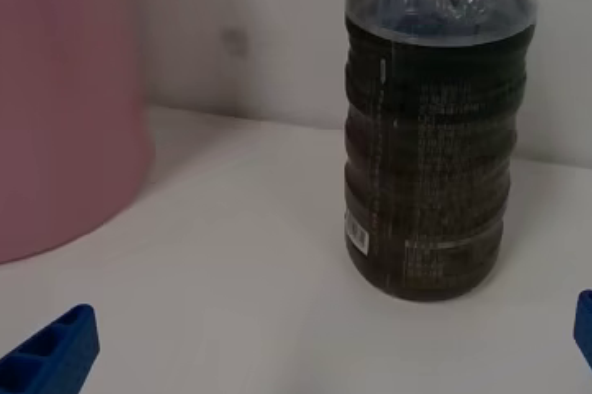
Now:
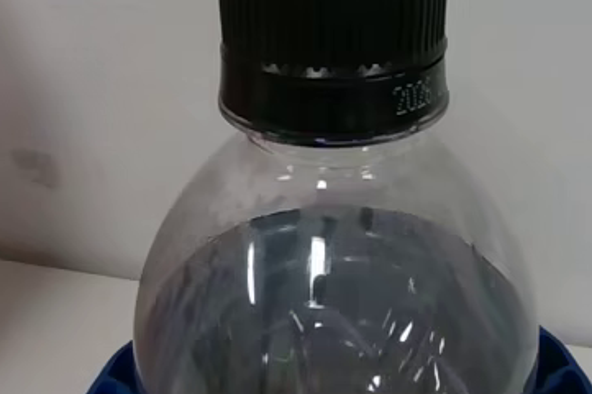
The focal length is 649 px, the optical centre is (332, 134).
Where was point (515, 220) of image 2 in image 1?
[547, 66]
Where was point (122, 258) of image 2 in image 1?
[283, 112]
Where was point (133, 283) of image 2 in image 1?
[290, 126]
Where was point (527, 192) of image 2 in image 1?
[552, 43]
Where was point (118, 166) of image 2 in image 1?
[286, 37]
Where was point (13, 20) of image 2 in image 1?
out of view
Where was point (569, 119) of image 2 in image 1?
out of view
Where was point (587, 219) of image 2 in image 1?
out of view
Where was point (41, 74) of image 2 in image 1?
out of view
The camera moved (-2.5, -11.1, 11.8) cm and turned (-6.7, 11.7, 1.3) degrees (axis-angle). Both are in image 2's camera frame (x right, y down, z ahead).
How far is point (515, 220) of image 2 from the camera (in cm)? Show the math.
Match in image 1: (547, 66)
Lens distortion: small
Without the rotation = (547, 66) rotated by (6.7, -11.7, -1.3) degrees = (408, -11)
Parallax in y = -11 − 220 = -231 px
Pixels from centre = -11 − 134 = -145 px
Depth = (focal length × move down − pixels from centre × move ahead) ÷ parallax = (649 × (-11.1) − (-145) × 11.8) ÷ (-231) = (-7203.9 − (-1711)) ÷ (-231) = -5492.9 ÷ (-231) = 23.8 cm
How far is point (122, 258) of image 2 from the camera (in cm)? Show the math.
Match in image 1: (283, 112)
Lens distortion: small
Without the rotation = (283, 112) rotated by (6.7, -11.7, -1.3) degrees = (143, 36)
Parallax in y = 36 − 258 = -222 px
Pixels from centre = 36 − 134 = -98 px
Depth = (focal length × move down − pixels from centre × move ahead) ÷ parallax = (649 × (-11.1) − (-98) × 11.8) ÷ (-222) = (-7203.9 − (-1156.4)) ÷ (-222) = -6047.5 ÷ (-222) = 27.2 cm
